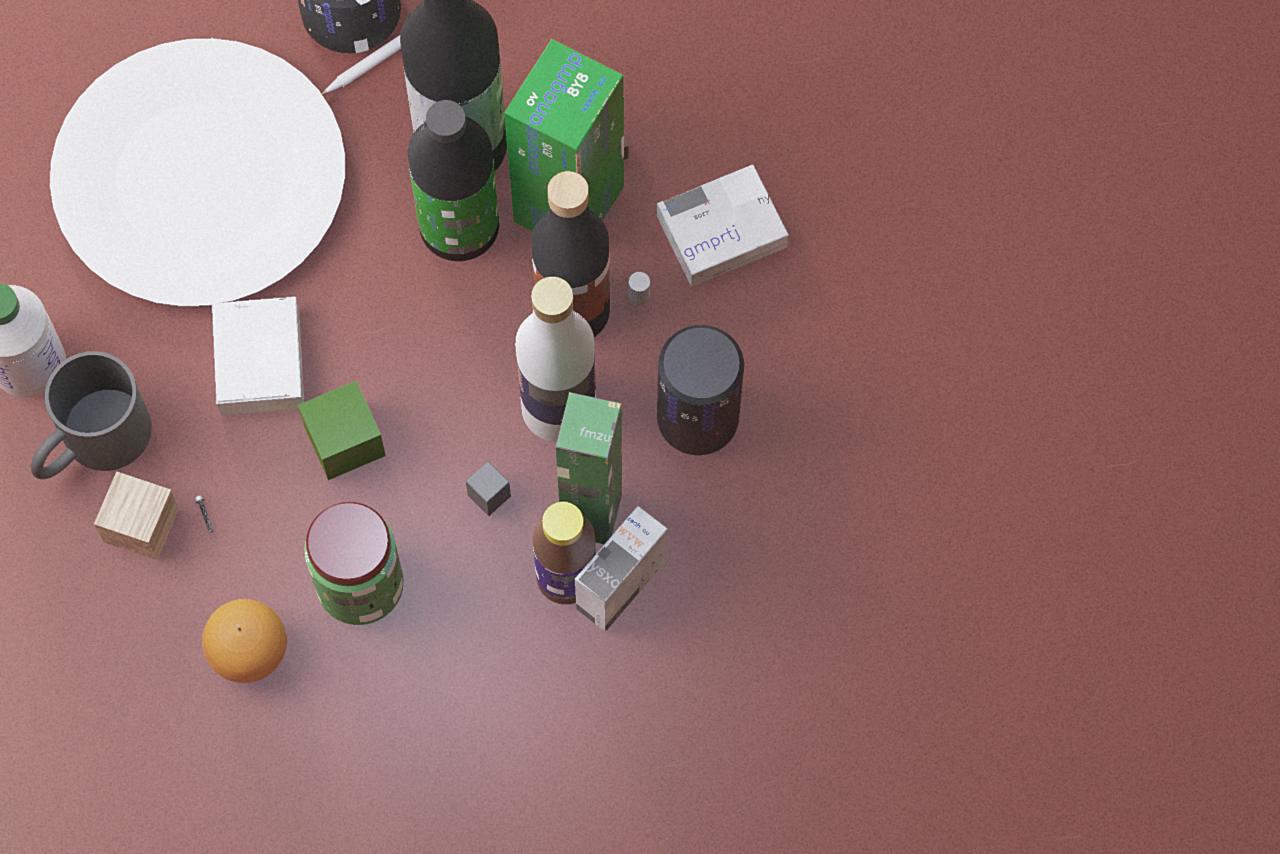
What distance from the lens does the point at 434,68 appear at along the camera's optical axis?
7.469ft

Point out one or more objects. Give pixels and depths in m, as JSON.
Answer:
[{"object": "box", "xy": [565, 132], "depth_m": 2.252}]

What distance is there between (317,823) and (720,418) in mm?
439

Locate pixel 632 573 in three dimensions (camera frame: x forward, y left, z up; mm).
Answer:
(2268, 6, -112)

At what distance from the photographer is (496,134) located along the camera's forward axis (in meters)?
2.409

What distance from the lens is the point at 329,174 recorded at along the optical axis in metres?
2.446

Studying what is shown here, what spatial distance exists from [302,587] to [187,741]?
0.492 ft

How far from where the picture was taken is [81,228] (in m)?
2.428

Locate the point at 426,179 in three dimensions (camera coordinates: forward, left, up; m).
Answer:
(2.305, 0.166, 0.192)

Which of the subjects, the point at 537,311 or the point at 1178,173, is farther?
the point at 1178,173

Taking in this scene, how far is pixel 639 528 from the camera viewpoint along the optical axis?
2.270 m

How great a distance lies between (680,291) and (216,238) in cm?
38.3

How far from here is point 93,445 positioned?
2315 millimetres

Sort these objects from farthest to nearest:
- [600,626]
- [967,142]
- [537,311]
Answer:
[967,142], [600,626], [537,311]

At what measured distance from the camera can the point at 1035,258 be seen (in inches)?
96.01

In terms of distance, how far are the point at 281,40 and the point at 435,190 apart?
0.280 meters

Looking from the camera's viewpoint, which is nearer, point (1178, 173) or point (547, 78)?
point (547, 78)

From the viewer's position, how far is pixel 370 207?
2.452 metres
